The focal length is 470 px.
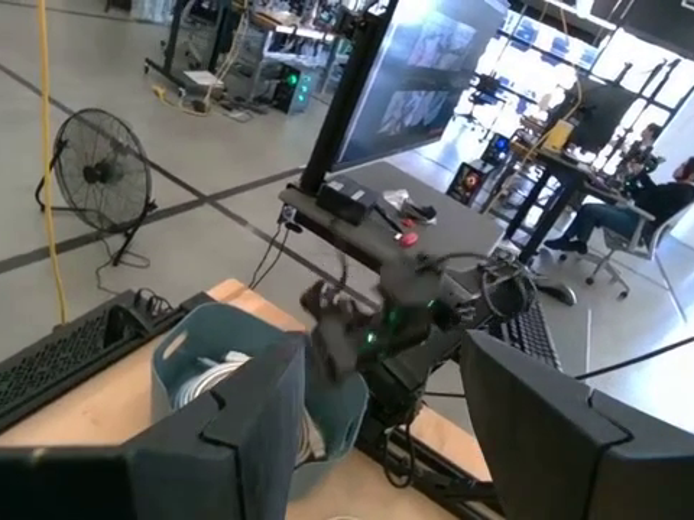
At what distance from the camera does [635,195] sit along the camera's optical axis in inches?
148.63

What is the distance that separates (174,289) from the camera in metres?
2.16

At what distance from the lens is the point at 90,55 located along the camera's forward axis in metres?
4.33

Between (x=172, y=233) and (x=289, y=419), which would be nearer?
(x=289, y=419)

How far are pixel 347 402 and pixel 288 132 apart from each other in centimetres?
430.3

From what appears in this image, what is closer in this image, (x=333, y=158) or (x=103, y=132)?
(x=333, y=158)

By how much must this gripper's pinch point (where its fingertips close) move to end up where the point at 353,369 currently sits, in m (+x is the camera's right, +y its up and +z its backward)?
(-0.002, -0.088, -0.353)

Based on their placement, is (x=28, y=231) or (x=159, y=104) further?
(x=159, y=104)

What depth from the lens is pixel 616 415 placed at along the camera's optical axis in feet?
0.22

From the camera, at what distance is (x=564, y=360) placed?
1.03 metres

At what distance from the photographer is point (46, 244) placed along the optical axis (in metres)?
2.06

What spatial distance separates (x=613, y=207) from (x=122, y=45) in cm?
505.2

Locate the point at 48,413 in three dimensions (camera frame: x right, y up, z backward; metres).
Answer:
(-0.378, -0.195, -0.577)

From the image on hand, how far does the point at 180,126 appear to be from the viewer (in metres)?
3.75

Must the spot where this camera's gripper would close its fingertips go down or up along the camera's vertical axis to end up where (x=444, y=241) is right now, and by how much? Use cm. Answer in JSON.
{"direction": "up", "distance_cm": 6.4}

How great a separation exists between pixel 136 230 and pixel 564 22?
421.2 centimetres

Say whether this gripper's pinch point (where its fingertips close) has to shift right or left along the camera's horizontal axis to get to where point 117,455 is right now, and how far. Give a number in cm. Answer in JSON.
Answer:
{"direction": "left", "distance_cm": 2.5}

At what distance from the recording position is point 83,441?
56.5cm

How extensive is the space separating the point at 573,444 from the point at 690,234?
563.0 cm

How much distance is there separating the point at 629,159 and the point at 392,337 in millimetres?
4048

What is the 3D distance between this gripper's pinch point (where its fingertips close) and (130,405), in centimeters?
63.0

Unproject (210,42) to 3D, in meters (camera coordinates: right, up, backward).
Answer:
(-1.425, 2.266, -4.841)

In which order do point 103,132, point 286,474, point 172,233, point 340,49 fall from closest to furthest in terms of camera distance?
point 286,474
point 103,132
point 172,233
point 340,49

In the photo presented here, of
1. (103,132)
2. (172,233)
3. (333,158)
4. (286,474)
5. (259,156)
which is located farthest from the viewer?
(259,156)

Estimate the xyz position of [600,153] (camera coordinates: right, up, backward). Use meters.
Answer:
(1.788, 0.749, -3.322)

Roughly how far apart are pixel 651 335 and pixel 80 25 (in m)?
6.31

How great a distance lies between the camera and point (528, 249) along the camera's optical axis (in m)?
3.65
